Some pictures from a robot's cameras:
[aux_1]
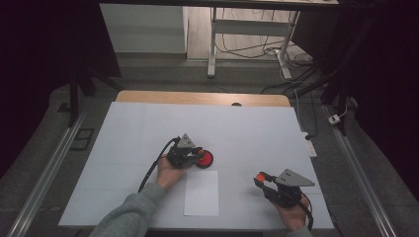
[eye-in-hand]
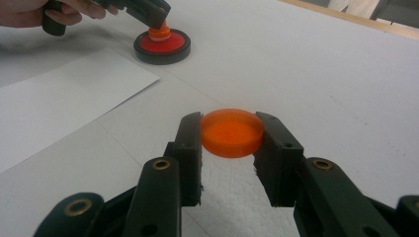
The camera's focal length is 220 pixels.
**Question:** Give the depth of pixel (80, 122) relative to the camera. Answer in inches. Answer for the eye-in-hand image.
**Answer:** 7.3 inches

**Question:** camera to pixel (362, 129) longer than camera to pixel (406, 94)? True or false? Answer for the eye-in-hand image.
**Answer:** False

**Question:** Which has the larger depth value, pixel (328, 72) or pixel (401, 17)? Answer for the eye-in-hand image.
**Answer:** Pixel (401, 17)

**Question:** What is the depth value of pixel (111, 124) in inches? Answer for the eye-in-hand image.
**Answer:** 7.3 inches

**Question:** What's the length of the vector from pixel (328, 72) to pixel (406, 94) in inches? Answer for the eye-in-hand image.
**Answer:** 3.0 inches

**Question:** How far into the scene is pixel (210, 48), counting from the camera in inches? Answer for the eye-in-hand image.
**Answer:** 10.8 inches

